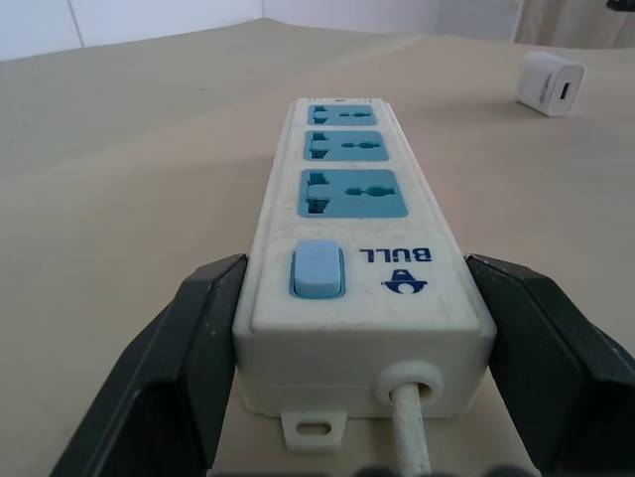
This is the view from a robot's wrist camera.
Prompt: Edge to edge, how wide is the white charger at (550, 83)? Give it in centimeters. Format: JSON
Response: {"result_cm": 4.4}

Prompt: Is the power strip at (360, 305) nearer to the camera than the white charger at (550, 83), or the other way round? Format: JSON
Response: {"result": "power strip"}

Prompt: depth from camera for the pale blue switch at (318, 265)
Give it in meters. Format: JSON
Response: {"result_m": 0.090}

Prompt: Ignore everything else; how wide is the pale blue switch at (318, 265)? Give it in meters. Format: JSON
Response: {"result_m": 0.010}

